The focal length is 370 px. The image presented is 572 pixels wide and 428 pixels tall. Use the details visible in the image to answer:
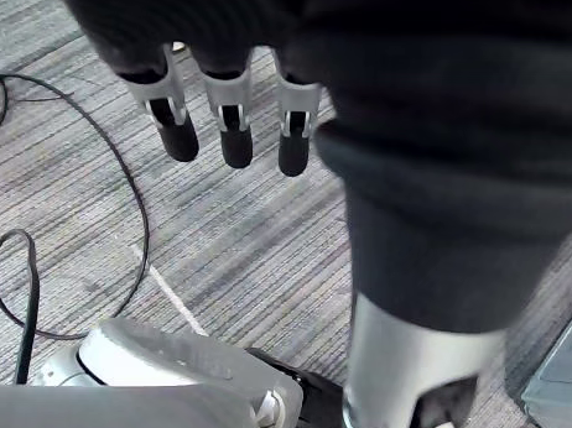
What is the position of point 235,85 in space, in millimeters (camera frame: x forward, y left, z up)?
(169, 22, 56)

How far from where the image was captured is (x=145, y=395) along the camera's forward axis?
0.16m

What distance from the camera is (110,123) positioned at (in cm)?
55.3

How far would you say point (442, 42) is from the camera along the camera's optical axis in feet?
0.21

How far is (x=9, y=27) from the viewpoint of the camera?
0.59m

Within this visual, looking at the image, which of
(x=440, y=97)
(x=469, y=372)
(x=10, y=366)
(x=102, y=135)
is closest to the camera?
(x=440, y=97)

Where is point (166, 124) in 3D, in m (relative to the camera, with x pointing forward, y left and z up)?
(0.171, 0.053, 0.039)

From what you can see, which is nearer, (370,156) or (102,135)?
(370,156)

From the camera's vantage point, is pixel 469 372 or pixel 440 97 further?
pixel 469 372

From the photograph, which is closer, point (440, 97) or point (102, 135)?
point (440, 97)

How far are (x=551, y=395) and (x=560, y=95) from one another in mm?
511

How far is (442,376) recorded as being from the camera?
9.6 cm

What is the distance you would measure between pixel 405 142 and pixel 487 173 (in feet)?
0.05

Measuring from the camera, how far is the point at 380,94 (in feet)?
0.24

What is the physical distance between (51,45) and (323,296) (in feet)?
1.80

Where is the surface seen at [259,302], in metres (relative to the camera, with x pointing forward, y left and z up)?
(0.486, 0.036, -0.117)

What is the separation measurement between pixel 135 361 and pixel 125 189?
36.1 cm

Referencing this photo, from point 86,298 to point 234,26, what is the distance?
19.51 inches

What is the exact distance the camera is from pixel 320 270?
19.99 inches

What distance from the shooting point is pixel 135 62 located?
8.7cm

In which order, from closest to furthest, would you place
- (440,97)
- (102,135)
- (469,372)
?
(440,97) < (469,372) < (102,135)

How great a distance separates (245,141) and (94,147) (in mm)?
419

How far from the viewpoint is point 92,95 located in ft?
1.85
